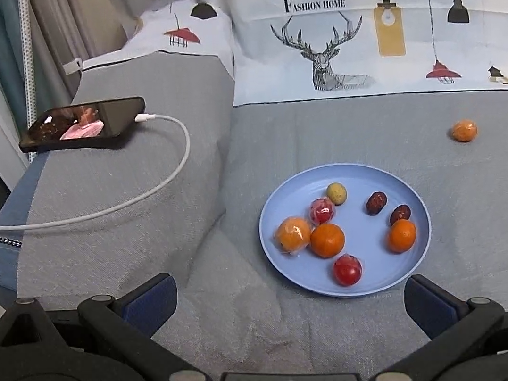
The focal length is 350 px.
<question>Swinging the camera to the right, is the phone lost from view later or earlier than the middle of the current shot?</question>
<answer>earlier</answer>
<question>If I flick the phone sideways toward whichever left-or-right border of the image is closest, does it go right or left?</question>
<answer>left</answer>
